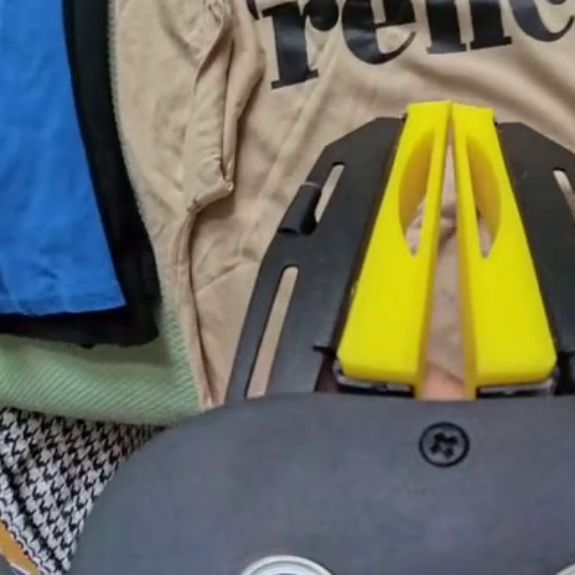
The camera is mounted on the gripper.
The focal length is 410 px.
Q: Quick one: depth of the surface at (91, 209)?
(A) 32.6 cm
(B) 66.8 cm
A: A
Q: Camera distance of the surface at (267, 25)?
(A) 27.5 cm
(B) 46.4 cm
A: A
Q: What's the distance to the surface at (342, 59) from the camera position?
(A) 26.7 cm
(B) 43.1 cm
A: A
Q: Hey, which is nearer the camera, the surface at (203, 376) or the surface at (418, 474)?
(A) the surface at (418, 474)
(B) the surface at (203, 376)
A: A
